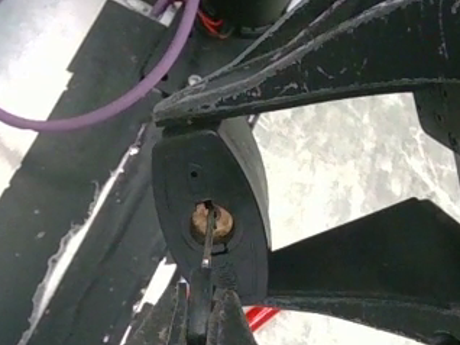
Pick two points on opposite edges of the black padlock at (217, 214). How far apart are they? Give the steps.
Physical size ≈ 3.1 cm
Edge pixels: (161, 223), (267, 207)
Size in the image = √((267 − 161)² + (223 − 207)²) = 107 px
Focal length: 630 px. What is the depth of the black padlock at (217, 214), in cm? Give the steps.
Depth = focal length × physical size / size in the image = 630 × 3.1 / 107 = 18.3 cm
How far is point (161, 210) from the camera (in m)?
0.18
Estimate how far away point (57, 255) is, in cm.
38.5
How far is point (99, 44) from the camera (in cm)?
42.9
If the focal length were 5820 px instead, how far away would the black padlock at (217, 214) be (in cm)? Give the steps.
Depth = focal length × physical size / size in the image = 5820 × 3.1 / 107 = 168.6 cm
